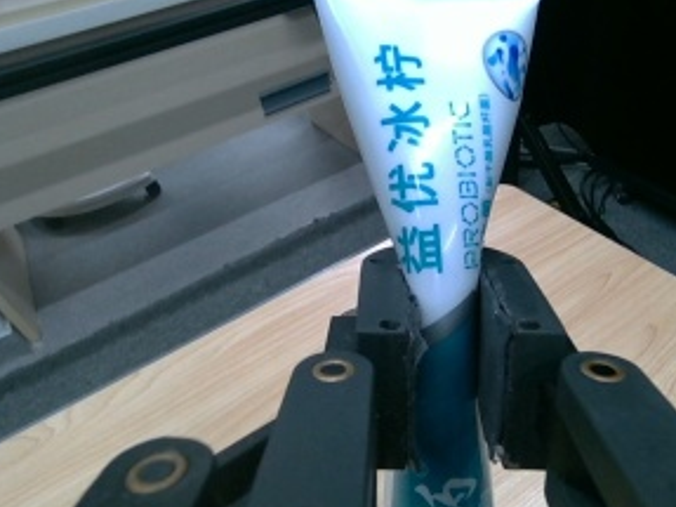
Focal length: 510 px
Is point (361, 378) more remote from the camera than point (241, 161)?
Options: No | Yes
No
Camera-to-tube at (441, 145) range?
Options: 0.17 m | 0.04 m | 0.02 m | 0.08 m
0.08 m
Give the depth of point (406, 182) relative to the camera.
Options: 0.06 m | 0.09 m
0.09 m
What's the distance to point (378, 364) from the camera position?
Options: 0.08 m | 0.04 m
0.08 m
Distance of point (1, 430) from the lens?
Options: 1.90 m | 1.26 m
1.26 m
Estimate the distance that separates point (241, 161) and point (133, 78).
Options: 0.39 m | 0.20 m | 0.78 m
0.78 m
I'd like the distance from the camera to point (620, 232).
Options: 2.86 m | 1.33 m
1.33 m
